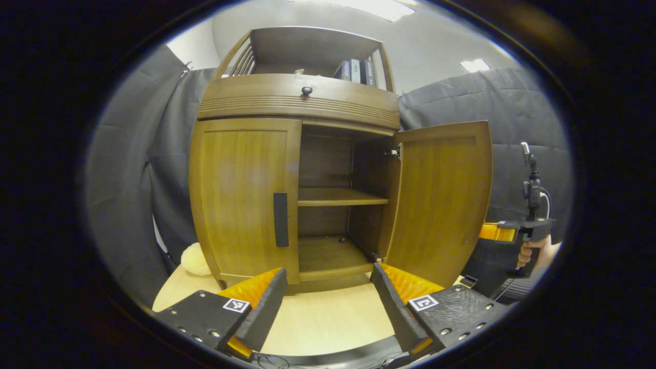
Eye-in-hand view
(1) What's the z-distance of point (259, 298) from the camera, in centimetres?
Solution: 7.6 cm
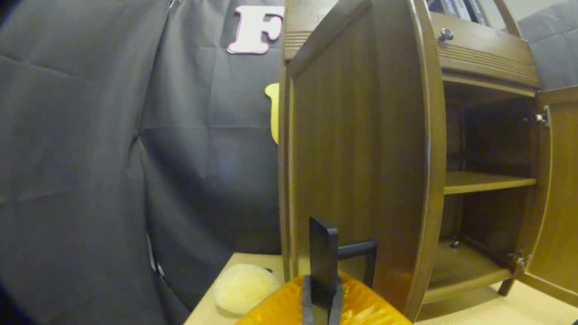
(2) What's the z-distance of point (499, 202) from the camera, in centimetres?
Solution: 24.9 cm
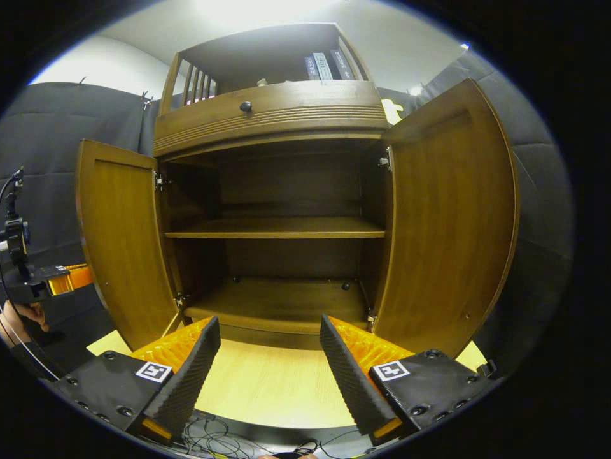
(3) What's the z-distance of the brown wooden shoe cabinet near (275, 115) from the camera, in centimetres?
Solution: 34.9 cm
